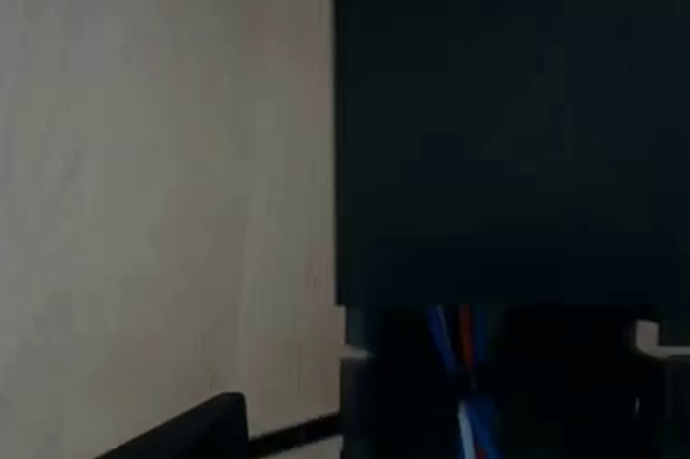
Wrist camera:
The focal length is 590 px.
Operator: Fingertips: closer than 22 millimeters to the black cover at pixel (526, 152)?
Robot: no
